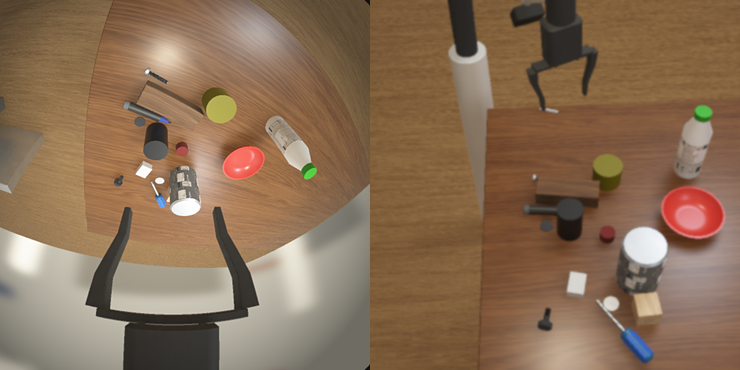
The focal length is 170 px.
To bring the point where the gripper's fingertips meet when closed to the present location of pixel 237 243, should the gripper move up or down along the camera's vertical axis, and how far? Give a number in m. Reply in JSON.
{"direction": "down", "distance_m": 0.340}

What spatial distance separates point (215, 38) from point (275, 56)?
0.123 metres

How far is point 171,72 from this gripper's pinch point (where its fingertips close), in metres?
0.251

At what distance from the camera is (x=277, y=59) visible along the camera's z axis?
231 mm

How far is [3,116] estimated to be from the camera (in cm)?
73.3

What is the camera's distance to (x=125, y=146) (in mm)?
372

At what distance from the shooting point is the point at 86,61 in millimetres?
688

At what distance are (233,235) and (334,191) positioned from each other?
601 mm

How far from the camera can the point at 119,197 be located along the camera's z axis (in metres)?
0.522

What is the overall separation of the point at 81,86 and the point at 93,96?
33.64 inches

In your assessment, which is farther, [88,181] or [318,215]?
[318,215]

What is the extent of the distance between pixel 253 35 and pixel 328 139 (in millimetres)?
397

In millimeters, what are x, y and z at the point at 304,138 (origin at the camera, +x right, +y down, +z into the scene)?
(343, -128, 385)

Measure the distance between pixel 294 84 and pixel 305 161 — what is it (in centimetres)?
17.3

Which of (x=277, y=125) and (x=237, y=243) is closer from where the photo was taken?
(x=277, y=125)

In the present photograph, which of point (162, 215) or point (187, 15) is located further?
point (162, 215)

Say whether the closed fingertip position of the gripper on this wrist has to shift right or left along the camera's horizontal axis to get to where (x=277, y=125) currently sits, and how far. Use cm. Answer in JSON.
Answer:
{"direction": "right", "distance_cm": 21.6}

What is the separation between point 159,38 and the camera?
7.94 inches

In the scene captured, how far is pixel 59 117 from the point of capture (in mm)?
934

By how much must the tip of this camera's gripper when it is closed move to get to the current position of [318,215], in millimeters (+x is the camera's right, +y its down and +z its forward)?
(887, 176, 711)

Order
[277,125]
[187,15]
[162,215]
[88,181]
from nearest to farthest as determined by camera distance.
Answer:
[187,15]
[277,125]
[88,181]
[162,215]

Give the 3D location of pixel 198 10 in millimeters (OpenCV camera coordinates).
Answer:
(34, -278, 165)

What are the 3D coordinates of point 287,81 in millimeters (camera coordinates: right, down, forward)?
(223, -215, 265)

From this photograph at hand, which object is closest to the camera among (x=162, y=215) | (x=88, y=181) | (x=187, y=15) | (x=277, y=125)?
(x=187, y=15)

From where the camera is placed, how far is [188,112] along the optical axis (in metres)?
0.287

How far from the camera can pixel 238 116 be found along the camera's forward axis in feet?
1.100

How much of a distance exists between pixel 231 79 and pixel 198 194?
0.859 ft
